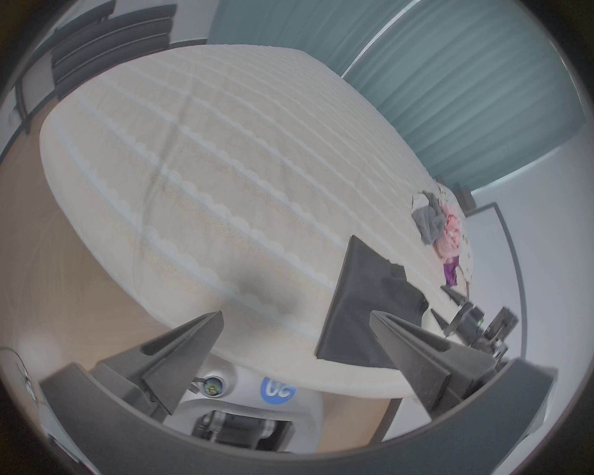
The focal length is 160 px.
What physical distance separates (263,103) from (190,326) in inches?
16.89

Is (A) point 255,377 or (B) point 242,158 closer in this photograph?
(A) point 255,377

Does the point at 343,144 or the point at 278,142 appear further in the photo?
the point at 343,144

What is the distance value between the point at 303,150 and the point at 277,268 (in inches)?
9.70

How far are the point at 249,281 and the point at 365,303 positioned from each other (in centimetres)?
19.4

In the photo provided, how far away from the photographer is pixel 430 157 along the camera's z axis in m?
1.185

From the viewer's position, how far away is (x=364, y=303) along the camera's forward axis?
249 millimetres

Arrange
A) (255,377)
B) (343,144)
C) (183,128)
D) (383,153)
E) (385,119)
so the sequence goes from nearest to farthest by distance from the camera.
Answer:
(255,377), (183,128), (343,144), (383,153), (385,119)

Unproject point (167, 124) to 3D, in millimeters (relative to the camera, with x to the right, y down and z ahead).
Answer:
(-212, -184, 181)

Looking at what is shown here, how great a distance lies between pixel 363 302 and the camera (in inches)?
9.79

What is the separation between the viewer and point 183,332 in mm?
61

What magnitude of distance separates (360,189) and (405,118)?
140.3 cm

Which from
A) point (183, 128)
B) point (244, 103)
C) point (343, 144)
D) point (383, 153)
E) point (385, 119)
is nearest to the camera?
point (183, 128)

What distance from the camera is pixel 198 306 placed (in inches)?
6.05

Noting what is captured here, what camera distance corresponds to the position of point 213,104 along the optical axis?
236mm

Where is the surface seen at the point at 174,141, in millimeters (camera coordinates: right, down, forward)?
(-187, -147, 183)

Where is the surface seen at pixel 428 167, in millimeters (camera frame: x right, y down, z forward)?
(1353, -727, 1284)

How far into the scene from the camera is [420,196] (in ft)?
1.722

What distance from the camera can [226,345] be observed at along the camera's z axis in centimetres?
15.8

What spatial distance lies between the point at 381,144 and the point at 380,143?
0.049 feet

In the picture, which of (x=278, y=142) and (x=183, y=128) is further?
(x=278, y=142)

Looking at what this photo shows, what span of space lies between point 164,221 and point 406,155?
113.5 centimetres

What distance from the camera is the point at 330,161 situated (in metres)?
0.342
